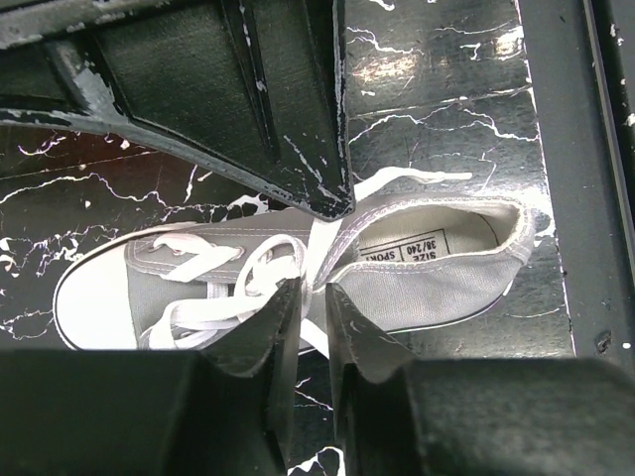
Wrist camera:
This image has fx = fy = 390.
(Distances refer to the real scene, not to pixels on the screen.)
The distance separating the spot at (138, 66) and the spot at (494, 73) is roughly 20.1 cm.
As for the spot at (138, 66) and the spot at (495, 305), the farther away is the spot at (495, 305).
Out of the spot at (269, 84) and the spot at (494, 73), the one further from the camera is the spot at (494, 73).
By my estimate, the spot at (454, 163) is 22.0 cm from the camera.
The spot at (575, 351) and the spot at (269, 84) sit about 20.7 cm from each other.
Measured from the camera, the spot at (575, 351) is 20.4 cm away.
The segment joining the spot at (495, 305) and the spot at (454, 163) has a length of 8.3 cm.
